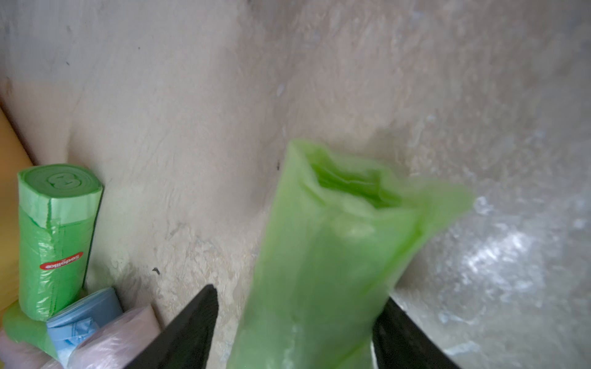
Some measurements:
Q1. In this picture, how far from the camera is the spot at (103, 162)? Tell me briefly.
A1. About 18.1 cm.

Q2. What is the direct line distance between the spot at (104, 279) and the spot at (289, 145)? Tell me briefly.
A2. Close to 24.7 cm.

Q3. Work out whether the spot at (486, 314) or the spot at (104, 279) is the more distant one. Answer in a sentence.
A3. The spot at (104, 279) sits farther back.

Q4. Where along the depth axis is the spot at (154, 254), counting from the camera? Tell me briefly.
A4. About 17.3 cm from the camera.

